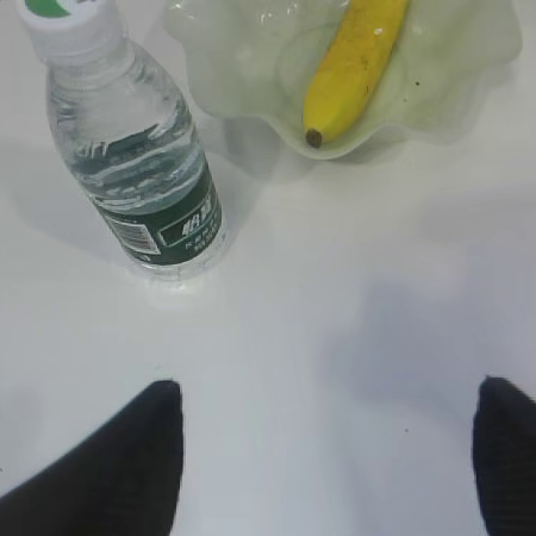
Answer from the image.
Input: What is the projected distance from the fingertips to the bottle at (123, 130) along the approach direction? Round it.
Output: 14 cm
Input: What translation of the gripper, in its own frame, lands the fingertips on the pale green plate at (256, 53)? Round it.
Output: 5 cm left, 6 cm up, 34 cm forward
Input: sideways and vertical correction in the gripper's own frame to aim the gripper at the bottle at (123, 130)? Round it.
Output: 8 cm left, 4 cm up
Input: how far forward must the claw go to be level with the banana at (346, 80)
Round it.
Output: 28 cm
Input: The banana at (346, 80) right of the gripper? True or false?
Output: True
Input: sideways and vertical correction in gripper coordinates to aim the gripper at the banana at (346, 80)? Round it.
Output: 1 cm right, 5 cm up
